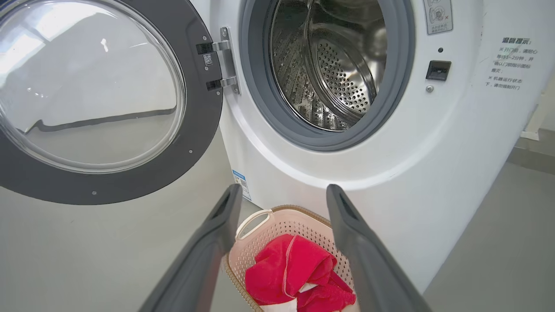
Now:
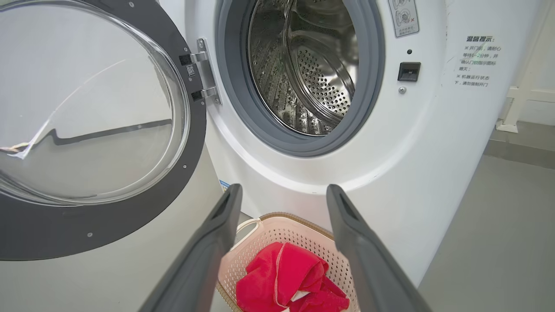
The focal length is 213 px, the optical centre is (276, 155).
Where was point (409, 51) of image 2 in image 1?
[440, 49]
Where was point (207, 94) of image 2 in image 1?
[227, 84]
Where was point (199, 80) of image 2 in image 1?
[218, 70]
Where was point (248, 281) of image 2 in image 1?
[257, 270]
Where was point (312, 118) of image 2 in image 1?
[328, 113]
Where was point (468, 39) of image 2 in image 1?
[504, 40]
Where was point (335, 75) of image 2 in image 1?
[355, 71]
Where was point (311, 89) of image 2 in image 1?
[329, 84]
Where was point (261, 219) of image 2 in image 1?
[272, 210]
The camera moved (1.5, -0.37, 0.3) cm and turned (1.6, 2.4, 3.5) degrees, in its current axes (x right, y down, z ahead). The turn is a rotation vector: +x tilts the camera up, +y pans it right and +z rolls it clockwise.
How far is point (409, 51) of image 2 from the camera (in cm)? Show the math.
In image 1: (440, 49)
Lens distortion: too large to triangulate
Depth ~ 24.9 cm
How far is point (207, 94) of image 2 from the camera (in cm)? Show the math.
In image 1: (227, 84)
Lens distortion: small
Without the rotation = (227, 84) rotated by (-1.6, -2.4, -3.5) degrees = (214, 93)
Disparity in x = 214 - 207 = 7 px, too small to triangulate
Depth ~ 50.2 cm
